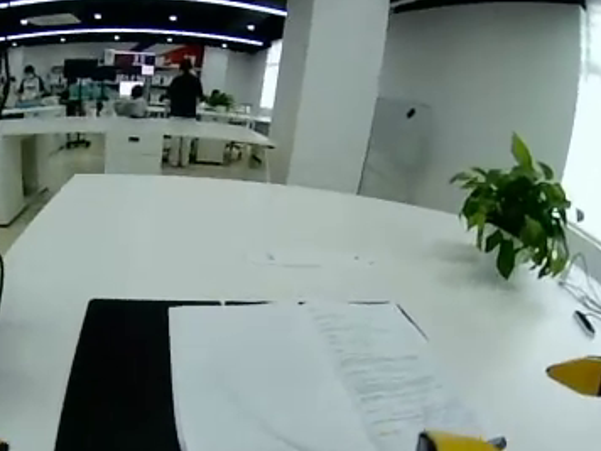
As seen in the photo, which lies farther from the camera: pixel column 93, row 168 or the potted plant seen at column 515, row 206? -> Pixel column 93, row 168.
Say the depth of pixel column 76, row 193. Use centimetres. -> 80.7 cm.
Guess how far pixel column 360, row 80 is from the lens. Use centimetres. -> 292.9 cm.
Check whether the distance from the camera to pixel column 372, row 34 exceeds 600 cm. -> No.
Guess how far pixel column 149, row 178 is from the lens. Use centimetres. -> 103.8 cm.
How far into the scene is pixel column 36, row 429, counting from the camera? Use centimetres. -> 20.9 cm.
